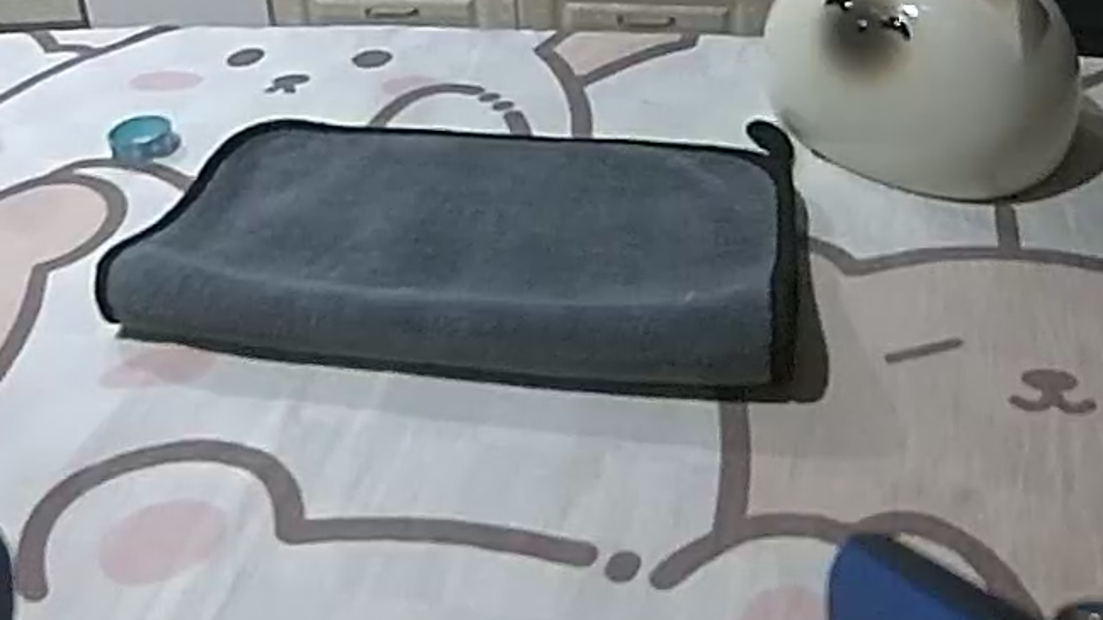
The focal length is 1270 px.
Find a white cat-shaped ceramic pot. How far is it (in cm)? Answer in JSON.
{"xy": [920, 55], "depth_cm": 55.2}
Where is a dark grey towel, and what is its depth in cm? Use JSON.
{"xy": [344, 247], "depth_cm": 56.9}
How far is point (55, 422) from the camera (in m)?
0.51
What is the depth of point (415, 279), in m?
0.54
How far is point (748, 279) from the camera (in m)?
0.50
